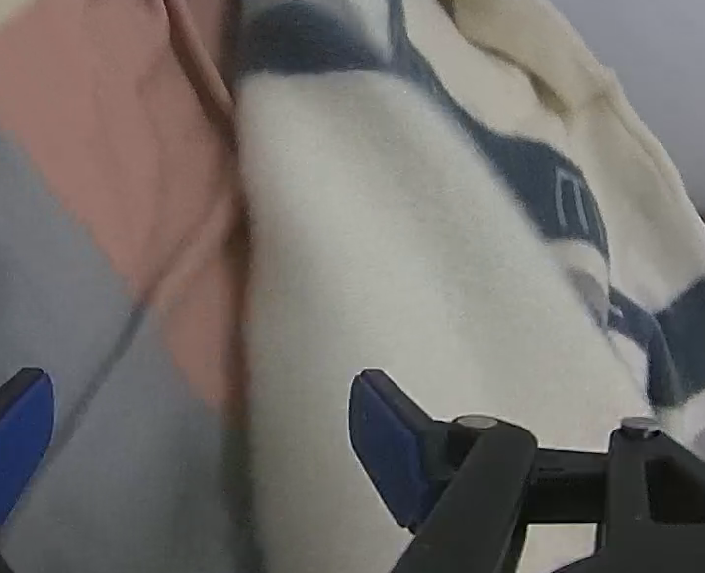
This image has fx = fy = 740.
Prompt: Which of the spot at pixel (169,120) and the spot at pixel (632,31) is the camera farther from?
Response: The spot at pixel (632,31)

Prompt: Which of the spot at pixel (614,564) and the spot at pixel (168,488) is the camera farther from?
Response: The spot at pixel (168,488)

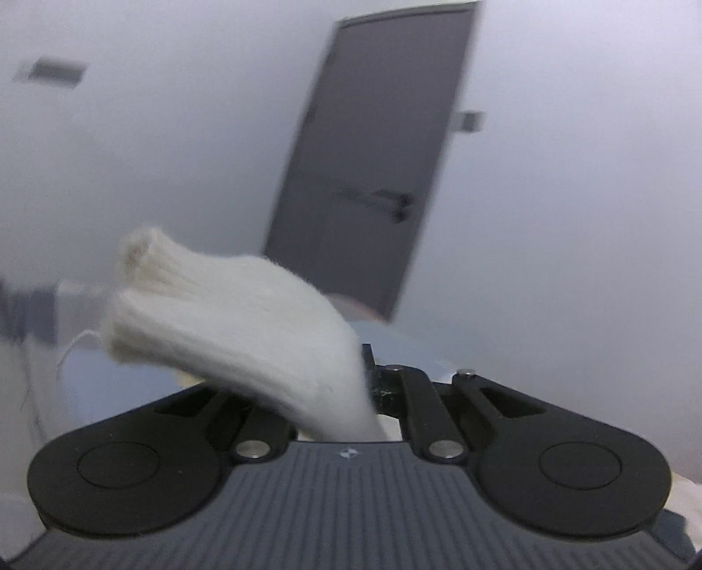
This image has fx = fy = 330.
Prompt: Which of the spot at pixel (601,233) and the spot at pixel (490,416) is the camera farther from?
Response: The spot at pixel (601,233)

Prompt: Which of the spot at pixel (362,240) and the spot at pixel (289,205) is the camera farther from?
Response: The spot at pixel (289,205)

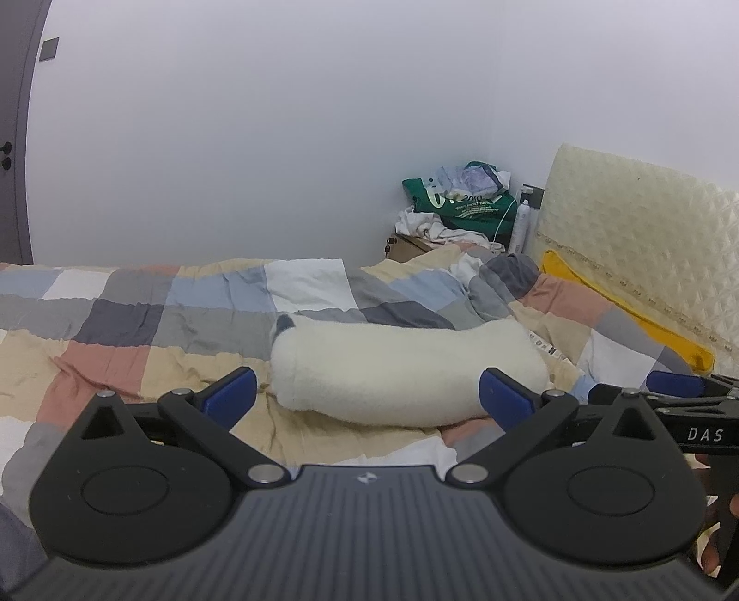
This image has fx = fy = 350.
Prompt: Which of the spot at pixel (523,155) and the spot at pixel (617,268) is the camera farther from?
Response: The spot at pixel (523,155)

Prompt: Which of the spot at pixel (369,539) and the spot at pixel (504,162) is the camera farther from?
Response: The spot at pixel (504,162)

